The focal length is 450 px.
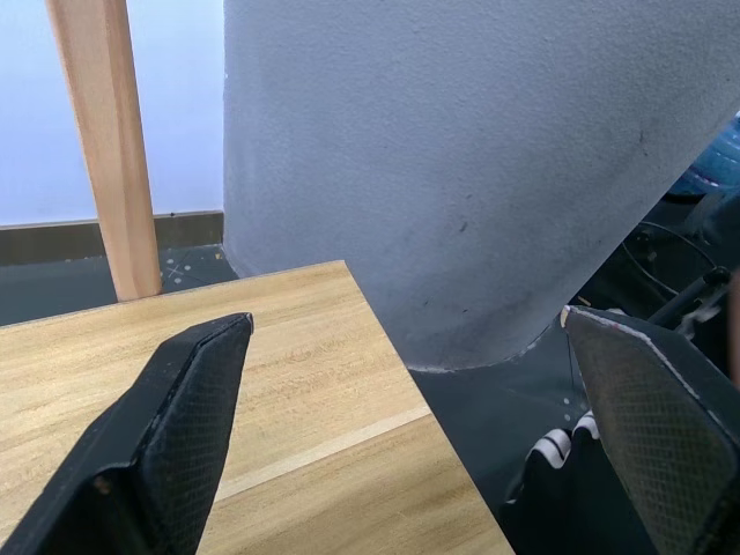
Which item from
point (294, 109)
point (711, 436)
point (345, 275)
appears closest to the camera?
point (711, 436)

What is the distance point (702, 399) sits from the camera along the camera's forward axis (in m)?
0.07

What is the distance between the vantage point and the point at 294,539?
0.633 feet

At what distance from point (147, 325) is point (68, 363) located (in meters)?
0.04

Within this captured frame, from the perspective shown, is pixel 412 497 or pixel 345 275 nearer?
pixel 412 497

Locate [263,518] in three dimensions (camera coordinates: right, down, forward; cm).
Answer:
(-4.7, 10.7, 19.6)

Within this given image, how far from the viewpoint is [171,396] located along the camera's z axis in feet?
0.22

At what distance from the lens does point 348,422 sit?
0.765 ft

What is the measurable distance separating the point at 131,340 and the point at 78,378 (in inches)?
1.20

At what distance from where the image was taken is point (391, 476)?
218mm

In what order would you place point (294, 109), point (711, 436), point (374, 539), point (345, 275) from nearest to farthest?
point (711, 436)
point (374, 539)
point (345, 275)
point (294, 109)

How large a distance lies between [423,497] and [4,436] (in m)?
0.19

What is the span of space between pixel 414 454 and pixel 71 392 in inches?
6.71

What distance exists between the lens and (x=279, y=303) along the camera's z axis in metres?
0.28

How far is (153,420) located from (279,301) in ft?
0.72

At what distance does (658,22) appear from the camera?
13.83 inches

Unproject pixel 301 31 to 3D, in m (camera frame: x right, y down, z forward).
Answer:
(-0.066, -0.233, 0.432)

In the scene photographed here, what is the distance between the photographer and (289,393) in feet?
0.78

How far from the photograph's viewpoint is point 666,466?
7.0 centimetres

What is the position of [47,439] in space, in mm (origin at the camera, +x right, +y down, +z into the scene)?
(-143, 74, 198)

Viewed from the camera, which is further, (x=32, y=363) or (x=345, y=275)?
(x=345, y=275)

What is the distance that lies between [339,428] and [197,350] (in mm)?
167

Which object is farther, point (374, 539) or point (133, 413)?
point (374, 539)
